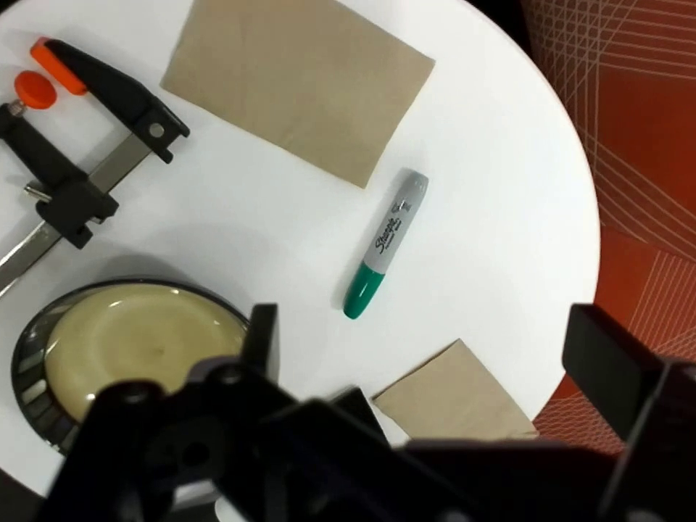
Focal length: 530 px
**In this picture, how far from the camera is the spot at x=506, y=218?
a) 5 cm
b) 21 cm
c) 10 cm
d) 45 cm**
d

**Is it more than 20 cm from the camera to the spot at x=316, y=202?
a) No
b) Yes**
b

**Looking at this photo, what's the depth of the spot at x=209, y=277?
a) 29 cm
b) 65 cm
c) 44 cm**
c

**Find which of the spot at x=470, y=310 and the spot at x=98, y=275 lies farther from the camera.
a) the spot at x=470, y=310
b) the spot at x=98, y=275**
a

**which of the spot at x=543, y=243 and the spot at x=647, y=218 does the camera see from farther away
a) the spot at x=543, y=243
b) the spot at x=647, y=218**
b

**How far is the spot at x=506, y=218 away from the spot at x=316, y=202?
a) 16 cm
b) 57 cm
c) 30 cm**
a

